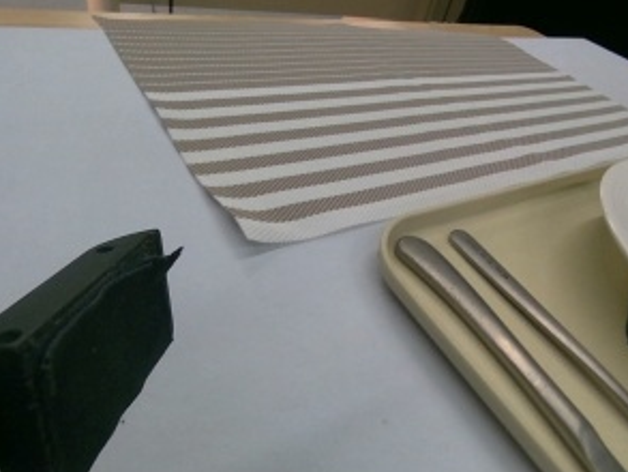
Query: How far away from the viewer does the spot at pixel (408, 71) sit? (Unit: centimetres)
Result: 41.3 cm
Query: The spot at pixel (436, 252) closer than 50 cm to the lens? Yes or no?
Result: yes
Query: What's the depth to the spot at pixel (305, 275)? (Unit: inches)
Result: 8.0 in
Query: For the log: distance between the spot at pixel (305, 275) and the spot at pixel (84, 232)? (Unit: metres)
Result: 0.093 m
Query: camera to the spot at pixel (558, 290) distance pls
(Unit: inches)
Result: 8.6 in
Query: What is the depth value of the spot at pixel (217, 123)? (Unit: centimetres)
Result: 28.4 cm
